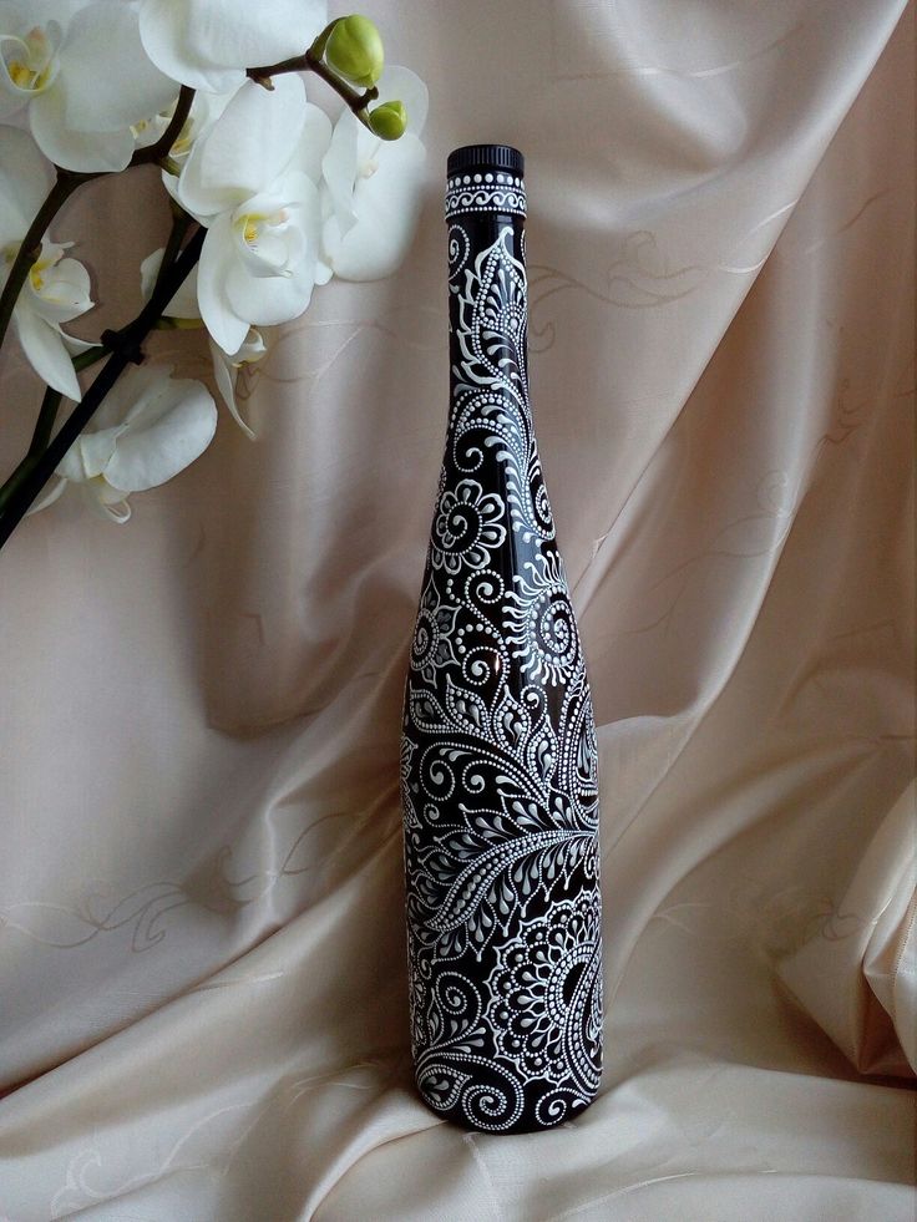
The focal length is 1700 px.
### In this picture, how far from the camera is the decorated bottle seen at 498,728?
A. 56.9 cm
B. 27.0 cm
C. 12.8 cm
A

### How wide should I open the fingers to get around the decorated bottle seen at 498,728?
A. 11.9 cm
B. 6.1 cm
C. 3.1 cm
B

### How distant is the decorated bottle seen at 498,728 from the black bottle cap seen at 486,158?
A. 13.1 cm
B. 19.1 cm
B

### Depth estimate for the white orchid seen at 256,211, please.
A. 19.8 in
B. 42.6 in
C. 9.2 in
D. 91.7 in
A

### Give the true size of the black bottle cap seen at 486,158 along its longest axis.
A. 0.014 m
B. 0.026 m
B

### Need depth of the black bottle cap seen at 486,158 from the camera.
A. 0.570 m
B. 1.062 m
A

